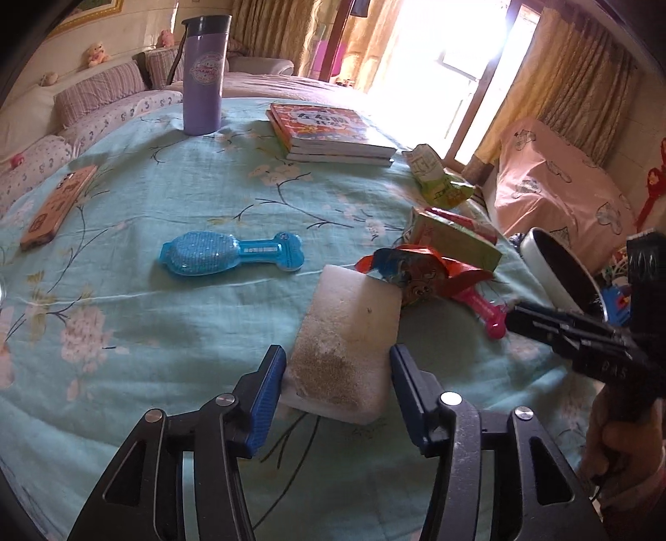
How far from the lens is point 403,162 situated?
0.360 meters

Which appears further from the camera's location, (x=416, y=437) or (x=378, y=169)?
(x=378, y=169)

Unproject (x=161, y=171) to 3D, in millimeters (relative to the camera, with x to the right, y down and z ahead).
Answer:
(-204, -131, 223)

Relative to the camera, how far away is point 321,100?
107.5cm

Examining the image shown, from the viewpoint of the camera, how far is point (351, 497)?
9.7 centimetres

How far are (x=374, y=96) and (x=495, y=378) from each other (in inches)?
142.28

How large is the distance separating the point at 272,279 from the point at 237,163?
177 millimetres

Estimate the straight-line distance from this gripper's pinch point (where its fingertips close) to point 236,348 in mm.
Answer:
56

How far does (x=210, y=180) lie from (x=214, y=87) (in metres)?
0.180

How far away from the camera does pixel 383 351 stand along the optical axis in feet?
0.379

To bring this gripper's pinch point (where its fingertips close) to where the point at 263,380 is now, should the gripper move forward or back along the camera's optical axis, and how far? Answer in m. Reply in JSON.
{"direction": "back", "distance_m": 0.044}

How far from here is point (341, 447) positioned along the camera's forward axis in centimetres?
11.4

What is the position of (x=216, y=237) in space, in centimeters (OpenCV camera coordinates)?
(-8.7, -3.4, 16.8)

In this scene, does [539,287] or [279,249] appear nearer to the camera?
[279,249]

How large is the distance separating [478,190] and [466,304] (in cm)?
204.2

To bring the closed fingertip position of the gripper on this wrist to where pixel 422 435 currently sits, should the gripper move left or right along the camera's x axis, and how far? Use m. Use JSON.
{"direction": "right", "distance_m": 0.026}

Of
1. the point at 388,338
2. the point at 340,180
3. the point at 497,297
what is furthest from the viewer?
the point at 340,180

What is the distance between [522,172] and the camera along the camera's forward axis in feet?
3.613

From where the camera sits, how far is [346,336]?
0.117 metres

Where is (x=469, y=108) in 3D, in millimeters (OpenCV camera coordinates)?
(1097, -1460, 1533)

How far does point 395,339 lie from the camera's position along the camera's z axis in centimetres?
12.0

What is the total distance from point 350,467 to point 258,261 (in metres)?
0.144

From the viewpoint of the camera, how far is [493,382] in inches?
6.17

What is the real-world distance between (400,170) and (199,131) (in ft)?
1.011

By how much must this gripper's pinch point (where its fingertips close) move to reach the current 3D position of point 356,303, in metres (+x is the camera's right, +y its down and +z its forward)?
(0.010, -0.026, 0.000)

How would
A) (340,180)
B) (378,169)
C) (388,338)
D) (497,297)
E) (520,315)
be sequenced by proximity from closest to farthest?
(388,338) → (520,315) → (497,297) → (340,180) → (378,169)

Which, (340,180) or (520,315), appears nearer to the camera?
(520,315)
